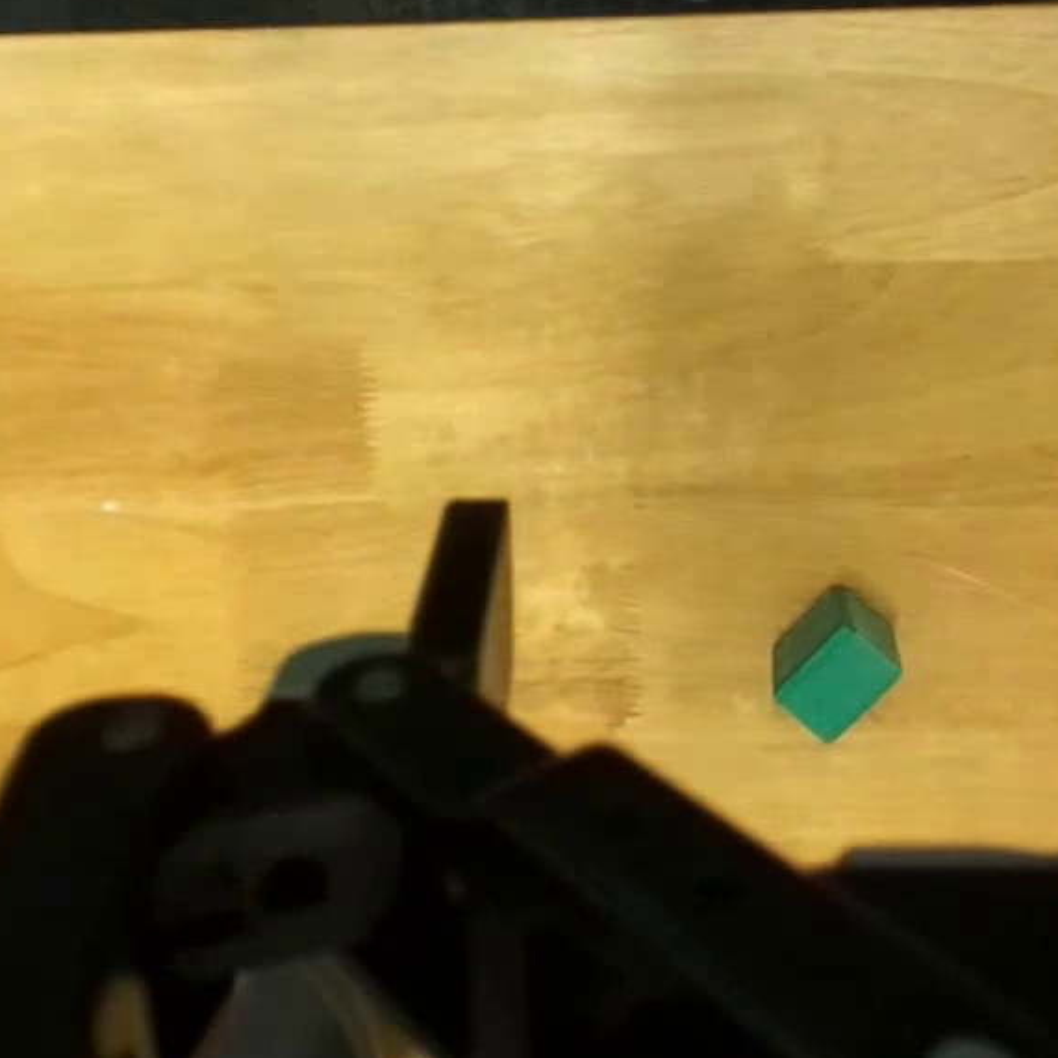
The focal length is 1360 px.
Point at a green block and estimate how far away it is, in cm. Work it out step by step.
Pixel: (836, 667)
Edges: (792, 623), (874, 704)
Span in pixels = sqrt((874 - 792)^2 + (704 - 623)^2) = 115 px
Physical span: about 3.6 cm
Distance from the camera = focal length * physical span / span in pixels = 1360 * 3.6 / 115 = 42.6 cm
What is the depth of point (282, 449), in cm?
44.0
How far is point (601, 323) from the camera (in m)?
0.42
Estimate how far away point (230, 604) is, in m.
0.45
